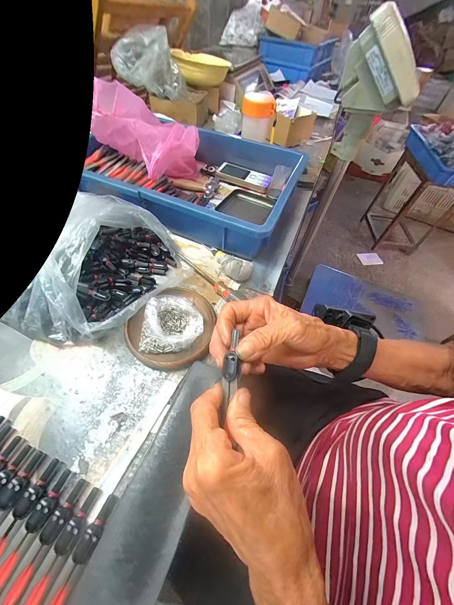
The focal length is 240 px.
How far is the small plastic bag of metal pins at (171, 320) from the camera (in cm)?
30.2
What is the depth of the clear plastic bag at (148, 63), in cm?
61.9
